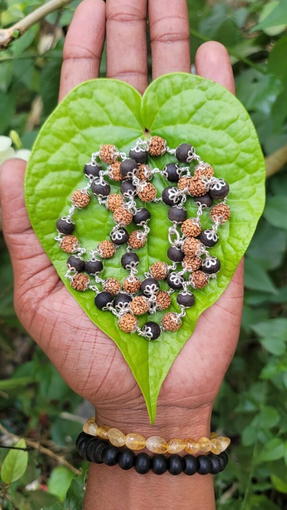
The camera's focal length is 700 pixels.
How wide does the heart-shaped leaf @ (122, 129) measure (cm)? about 11.4 centimeters
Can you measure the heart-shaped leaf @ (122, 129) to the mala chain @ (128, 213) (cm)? about 4.2 centimeters
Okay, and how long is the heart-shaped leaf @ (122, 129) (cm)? about 16.2 centimeters
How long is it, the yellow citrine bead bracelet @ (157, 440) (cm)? about 7.0 centimeters
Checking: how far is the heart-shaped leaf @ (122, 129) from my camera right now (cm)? about 34.6 centimeters
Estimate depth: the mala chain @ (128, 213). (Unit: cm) about 34.0 centimeters
